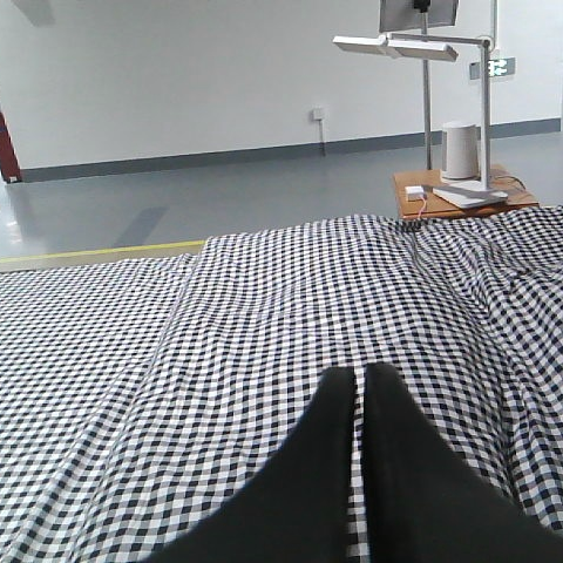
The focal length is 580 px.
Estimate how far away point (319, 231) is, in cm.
135.2
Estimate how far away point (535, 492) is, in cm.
65.6
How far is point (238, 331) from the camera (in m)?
0.983
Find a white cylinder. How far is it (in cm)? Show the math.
Location: (460, 164)
Edge pixels: (460, 121), (460, 178)
Span in the image = 178 - 121 = 57 px
Physical span ~ 18.4 cm
Depth = focal length * physical span / span in the image = 580 * 18.4 / 57 = 187.2 cm
